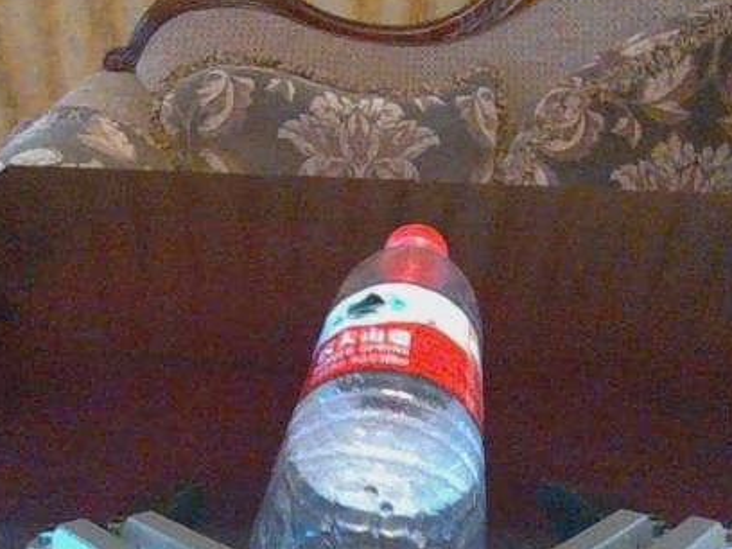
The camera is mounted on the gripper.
Compared with the point at [85, 205], is the point at [596, 155] closer to the camera?
No.

Taking depth into account, what's the distance between the sofa at [517, 104] and the point at [4, 87] (centimeters)?
~154 cm.

how far away is the point at [4, 87] from the camera in this shot
Give it in centimeters.
~213 cm.

Depth-wise, the point at [596, 17] or the point at [413, 296]: which comes first?
The point at [413, 296].

Estimate the camera's range to the sofa at [517, 104]. Give it in centimeters.
~155 cm.

I want to know how far the point at [95, 399] is from the camera. Give it in centimeters.
~29 cm.

